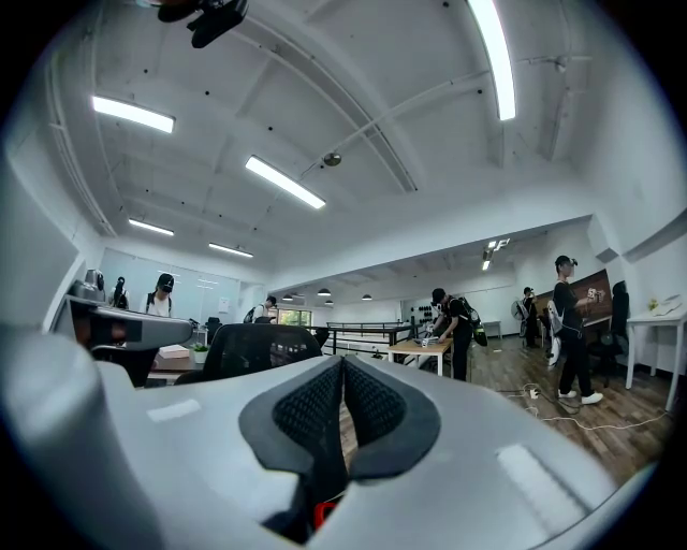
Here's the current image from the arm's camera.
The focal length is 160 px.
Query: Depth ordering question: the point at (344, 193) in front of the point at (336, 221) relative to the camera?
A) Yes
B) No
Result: A) Yes
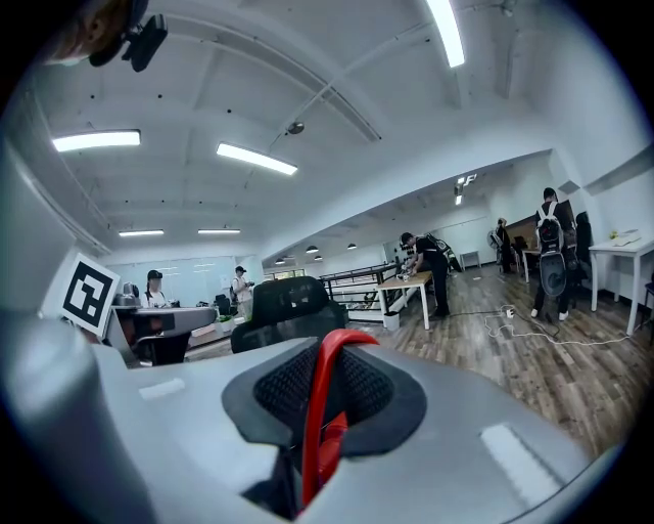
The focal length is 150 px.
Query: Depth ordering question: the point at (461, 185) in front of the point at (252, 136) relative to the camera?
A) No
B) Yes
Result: A) No
